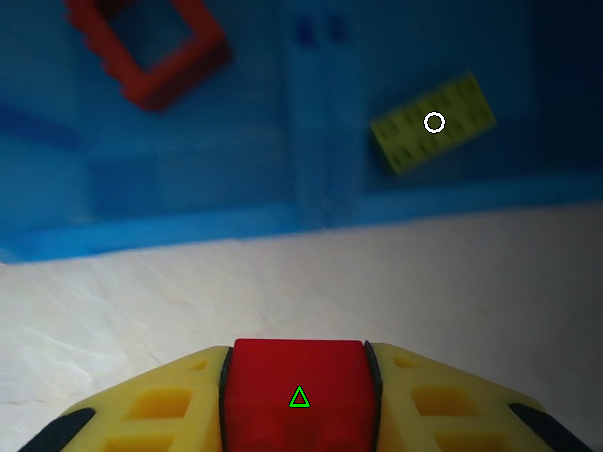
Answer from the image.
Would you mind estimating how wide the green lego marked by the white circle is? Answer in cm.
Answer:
3.3
